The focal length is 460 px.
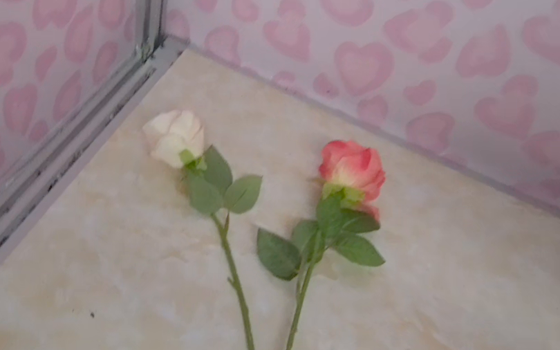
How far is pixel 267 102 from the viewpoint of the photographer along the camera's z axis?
62.1 cm

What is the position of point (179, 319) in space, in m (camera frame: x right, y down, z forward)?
(-0.091, 0.121, 0.400)

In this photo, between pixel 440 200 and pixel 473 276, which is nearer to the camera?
pixel 473 276

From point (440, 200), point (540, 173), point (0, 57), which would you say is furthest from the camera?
point (540, 173)

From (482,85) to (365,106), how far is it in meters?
0.138

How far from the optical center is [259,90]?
0.630 metres

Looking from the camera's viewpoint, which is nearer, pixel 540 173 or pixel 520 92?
pixel 520 92

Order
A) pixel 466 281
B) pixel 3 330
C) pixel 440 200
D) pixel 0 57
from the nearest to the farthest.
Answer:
pixel 3 330, pixel 0 57, pixel 466 281, pixel 440 200

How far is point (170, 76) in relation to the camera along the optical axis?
1.971 ft

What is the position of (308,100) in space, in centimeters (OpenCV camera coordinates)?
(3.3, -9.4, 65.8)

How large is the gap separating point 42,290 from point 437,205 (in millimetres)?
446

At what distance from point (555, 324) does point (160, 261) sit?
0.411m

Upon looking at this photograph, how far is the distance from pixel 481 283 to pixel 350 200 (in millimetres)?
162

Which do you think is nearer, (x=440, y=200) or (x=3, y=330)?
(x=3, y=330)

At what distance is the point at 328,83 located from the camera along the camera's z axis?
0.652 metres

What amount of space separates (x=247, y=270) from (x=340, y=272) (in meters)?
0.098

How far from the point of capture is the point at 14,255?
39.0 centimetres

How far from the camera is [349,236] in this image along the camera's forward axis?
1.618ft

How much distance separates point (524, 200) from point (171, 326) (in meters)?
0.491

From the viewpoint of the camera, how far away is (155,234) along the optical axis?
44.7cm

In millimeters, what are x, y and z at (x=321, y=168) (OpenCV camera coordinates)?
(42, -6, 537)

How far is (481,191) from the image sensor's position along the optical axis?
62.1 cm

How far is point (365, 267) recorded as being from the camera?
496 millimetres
